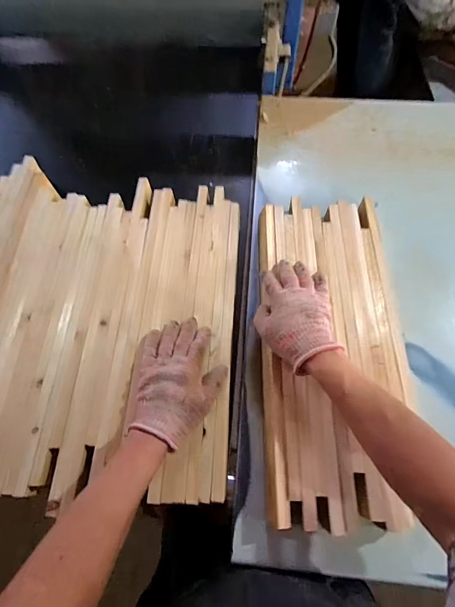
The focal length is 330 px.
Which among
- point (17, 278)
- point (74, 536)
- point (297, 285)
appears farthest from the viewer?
point (17, 278)

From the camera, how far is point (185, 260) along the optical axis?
591 mm

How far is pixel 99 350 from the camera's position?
52.4 centimetres

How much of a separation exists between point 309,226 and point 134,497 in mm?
486

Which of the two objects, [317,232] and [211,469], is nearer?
[211,469]

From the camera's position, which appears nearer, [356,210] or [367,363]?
[367,363]

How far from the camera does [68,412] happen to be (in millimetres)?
486

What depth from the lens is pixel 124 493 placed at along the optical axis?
1.208 feet

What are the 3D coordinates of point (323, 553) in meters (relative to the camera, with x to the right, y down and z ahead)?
(0.125, 0.324, 0.432)

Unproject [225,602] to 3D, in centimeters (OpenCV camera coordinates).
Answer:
(-0.2, 29.3, 32.6)

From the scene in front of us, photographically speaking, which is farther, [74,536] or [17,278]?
[17,278]

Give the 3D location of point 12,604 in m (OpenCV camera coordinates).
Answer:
(-0.178, 0.249, 0.275)

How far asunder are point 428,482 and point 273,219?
440 millimetres

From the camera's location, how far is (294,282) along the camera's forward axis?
51.2cm

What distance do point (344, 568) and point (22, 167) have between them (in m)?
0.886

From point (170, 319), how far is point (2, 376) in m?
0.269

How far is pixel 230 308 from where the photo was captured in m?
0.545

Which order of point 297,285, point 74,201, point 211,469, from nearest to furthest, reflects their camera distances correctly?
1. point 211,469
2. point 297,285
3. point 74,201

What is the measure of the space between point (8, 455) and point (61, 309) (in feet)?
0.733

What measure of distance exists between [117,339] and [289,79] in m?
0.869

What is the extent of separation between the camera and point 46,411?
1.598 ft

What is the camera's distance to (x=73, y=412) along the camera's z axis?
486 mm

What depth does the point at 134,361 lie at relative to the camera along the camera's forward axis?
20.23 inches
